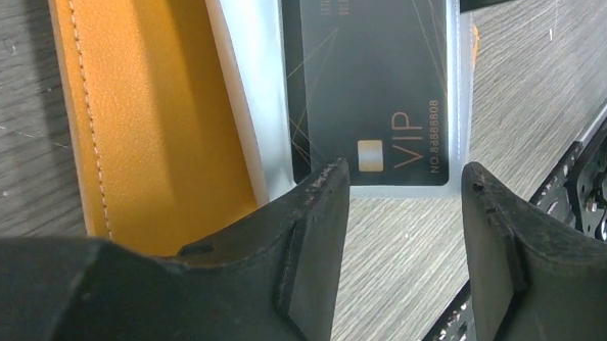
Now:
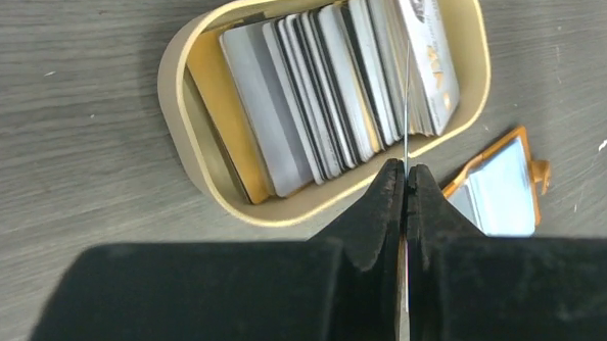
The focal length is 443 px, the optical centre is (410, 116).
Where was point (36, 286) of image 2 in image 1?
out of view
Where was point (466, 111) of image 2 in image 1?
out of view
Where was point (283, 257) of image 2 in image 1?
on the gripper
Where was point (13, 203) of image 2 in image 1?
out of view
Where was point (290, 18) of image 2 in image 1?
out of view
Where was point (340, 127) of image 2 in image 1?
out of view
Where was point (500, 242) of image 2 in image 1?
on the gripper
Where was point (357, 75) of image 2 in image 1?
out of view
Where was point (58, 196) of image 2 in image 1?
out of view
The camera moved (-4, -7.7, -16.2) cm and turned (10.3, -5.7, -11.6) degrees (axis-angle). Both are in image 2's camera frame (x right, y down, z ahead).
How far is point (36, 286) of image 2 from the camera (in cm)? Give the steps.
Match in image 1: out of view, so can't triangulate
Depth by eye ~ 17.5 cm
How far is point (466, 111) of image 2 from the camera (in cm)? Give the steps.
Match in image 1: out of view, so can't triangulate
Depth by eye ~ 28.8 cm
